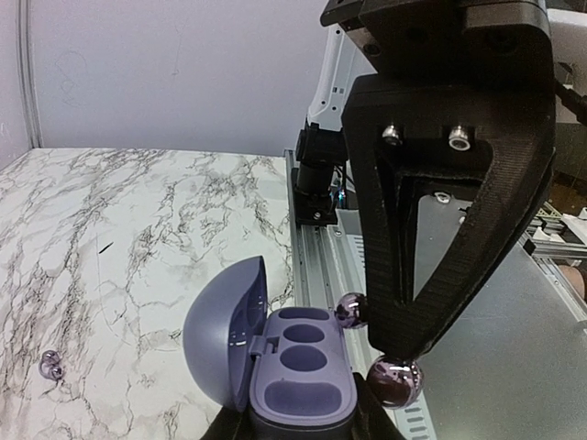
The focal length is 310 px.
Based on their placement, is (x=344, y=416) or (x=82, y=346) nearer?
(x=344, y=416)

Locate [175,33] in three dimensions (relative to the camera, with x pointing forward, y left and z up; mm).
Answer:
(560, 274, 428)

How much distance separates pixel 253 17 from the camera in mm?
557

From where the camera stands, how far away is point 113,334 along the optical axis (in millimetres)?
271

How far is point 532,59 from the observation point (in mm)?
48

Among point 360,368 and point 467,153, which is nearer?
point 467,153

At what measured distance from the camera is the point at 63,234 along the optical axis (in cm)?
37.7

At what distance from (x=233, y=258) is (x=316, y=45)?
0.500 meters

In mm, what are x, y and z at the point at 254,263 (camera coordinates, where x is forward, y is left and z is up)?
(96, 14, -12)

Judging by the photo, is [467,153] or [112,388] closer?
[467,153]

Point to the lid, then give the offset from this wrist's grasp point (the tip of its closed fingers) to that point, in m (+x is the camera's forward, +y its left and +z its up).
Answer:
(219, 340), offset (-0.031, 0.018, 0.029)

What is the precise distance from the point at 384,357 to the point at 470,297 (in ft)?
0.100

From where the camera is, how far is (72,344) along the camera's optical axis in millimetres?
247

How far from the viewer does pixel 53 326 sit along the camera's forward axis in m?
0.255

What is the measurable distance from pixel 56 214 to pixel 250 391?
52.4 centimetres

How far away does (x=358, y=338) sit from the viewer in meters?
0.324

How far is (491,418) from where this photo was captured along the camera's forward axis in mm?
244

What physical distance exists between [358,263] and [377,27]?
37.8cm
